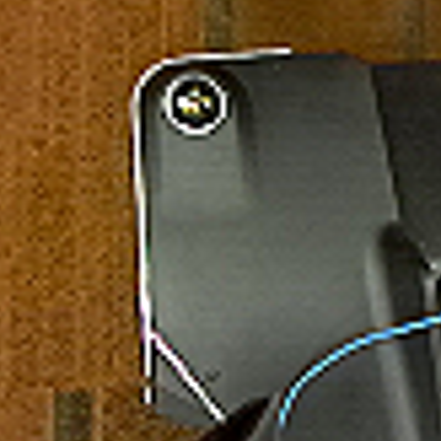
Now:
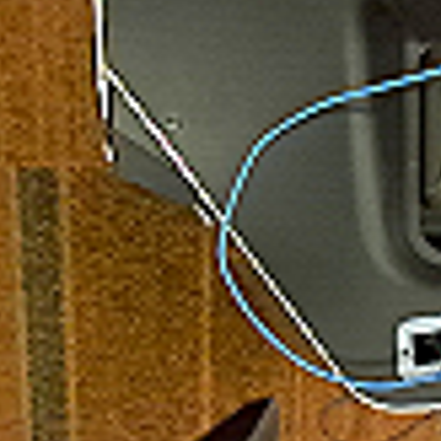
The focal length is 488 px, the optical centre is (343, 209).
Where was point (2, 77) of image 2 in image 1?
[48, 306]
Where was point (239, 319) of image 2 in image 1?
out of view
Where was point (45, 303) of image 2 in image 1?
out of view
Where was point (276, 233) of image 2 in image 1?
out of view
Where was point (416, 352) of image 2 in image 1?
out of view
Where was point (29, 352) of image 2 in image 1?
out of view
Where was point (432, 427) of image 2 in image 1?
out of view
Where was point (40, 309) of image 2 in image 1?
out of view
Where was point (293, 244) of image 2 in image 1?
out of view
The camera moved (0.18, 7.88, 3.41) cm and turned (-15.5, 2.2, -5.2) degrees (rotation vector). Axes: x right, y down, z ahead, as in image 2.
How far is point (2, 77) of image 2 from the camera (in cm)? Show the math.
Match in image 1: (48, 306)
Lens distortion: small
Without the rotation = (48, 306) rotated by (15.5, -2.2, 5.2) degrees = (23, 145)
Shift in y = 145 - 77 = 68 px
Pixels from centre = 145 - 209 = -64 px
Depth = (focal length × move down - pixels from centre × move ahead) / shift = (488 × 7.88 - (-64) × 3.41) / 68 = (3845.44 - (-218.24)) / 68 = 4063.68 / 68 = 59.8 cm
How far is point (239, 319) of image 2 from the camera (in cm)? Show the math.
Match in image 1: out of view, so can't triangulate
Depth by eye ≈ 71.4 cm
